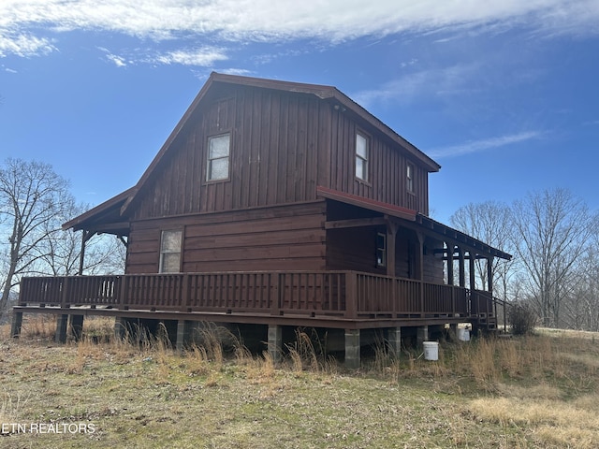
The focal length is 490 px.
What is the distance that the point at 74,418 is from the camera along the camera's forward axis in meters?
6.88

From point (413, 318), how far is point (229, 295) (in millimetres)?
4902

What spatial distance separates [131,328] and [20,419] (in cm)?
882

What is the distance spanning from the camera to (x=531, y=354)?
1301 cm

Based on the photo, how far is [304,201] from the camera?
13758 mm

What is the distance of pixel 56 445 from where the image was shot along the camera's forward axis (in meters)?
5.81

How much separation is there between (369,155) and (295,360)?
8.09m

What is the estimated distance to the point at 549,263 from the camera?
148 ft

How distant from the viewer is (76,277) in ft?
51.8

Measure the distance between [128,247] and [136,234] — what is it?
0.62 m

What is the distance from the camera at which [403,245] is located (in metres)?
18.5

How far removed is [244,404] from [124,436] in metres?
2.08

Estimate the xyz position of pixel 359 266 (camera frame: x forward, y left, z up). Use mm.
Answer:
(15156, -1870, -1290)

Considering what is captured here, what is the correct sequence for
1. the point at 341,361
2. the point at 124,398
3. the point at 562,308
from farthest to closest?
the point at 562,308, the point at 341,361, the point at 124,398

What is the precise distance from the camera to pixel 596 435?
621 cm

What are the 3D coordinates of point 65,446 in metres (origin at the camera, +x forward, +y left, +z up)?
(5.77, 2.75, -2.62)

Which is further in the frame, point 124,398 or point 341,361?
point 341,361

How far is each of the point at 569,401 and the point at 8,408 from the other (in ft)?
29.5

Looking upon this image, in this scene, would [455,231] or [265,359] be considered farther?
[455,231]

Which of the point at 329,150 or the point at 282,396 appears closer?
the point at 282,396

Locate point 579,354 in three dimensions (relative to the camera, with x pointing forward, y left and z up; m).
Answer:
(14.05, -8.05, -3.75)

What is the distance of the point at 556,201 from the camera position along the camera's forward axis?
45438 mm

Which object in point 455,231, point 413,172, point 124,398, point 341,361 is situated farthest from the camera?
point 413,172
